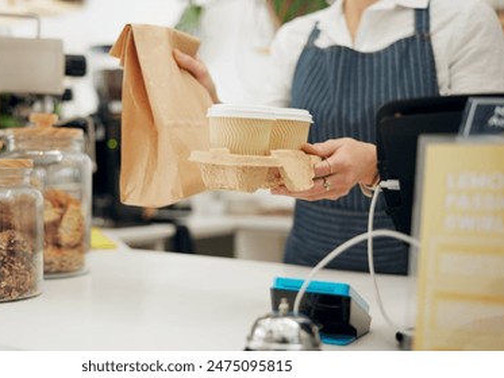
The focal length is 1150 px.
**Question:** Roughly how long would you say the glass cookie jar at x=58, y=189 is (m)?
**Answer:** 0.3

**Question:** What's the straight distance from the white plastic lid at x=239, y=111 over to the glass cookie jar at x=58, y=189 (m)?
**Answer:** 0.6

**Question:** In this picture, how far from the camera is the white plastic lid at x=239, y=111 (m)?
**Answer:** 1.4

